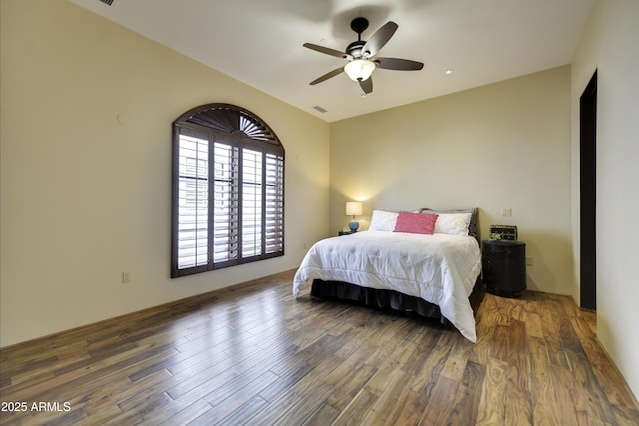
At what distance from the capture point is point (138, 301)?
2.91m

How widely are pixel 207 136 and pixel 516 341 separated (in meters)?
3.95

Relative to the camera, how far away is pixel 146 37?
9.62 feet

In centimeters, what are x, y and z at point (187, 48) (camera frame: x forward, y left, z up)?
(314, 155, 192)

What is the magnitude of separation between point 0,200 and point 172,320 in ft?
5.48

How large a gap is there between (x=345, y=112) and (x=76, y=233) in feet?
14.4

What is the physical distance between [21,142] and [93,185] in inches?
22.2

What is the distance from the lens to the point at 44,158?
2.31m

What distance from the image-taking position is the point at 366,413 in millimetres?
1477

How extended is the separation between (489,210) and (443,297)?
7.29 ft

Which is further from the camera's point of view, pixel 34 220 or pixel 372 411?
pixel 34 220

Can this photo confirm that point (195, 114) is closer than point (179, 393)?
No

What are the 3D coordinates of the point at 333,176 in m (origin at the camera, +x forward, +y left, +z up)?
(5.70, -0.31, 0.78)

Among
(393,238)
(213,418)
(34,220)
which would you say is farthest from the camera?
(393,238)

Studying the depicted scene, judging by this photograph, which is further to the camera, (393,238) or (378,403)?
(393,238)

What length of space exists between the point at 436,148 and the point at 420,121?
56 centimetres

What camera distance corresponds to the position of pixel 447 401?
1.56 m

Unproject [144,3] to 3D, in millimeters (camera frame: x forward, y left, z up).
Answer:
(2445, 1599, 1909)

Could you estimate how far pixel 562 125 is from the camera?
11.4ft

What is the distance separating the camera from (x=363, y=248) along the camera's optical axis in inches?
117

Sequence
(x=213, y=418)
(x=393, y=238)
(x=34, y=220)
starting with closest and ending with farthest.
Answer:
(x=213, y=418), (x=34, y=220), (x=393, y=238)

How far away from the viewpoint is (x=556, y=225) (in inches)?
138

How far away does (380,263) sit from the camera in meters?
2.84
